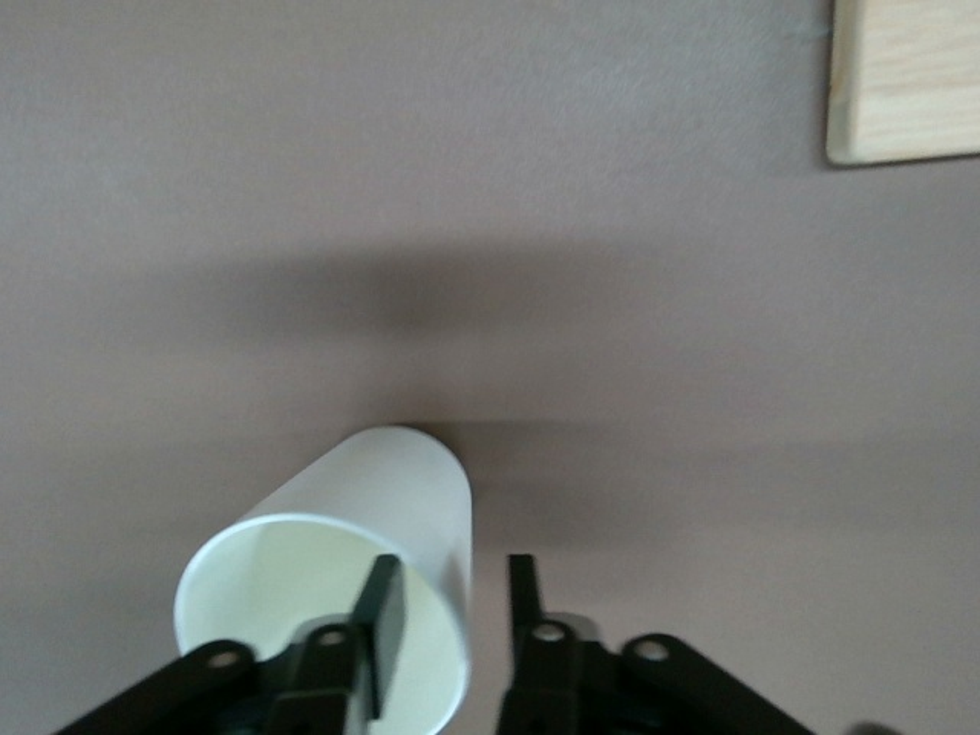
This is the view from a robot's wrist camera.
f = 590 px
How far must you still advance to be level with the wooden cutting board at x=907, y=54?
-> 1.1 centimeters
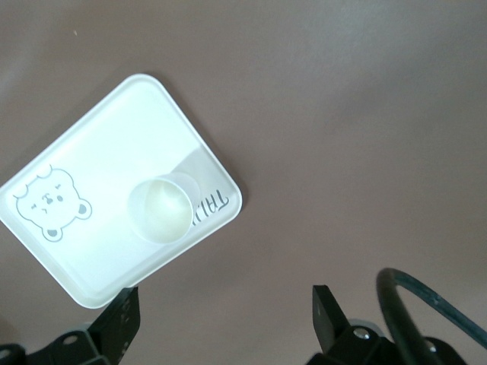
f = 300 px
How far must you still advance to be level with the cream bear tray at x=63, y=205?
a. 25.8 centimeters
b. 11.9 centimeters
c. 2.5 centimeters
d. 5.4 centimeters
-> a. 25.8 centimeters
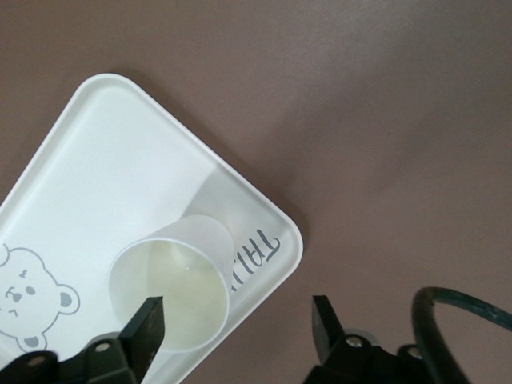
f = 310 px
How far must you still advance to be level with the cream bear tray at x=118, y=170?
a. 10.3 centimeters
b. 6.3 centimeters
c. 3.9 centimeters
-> a. 10.3 centimeters
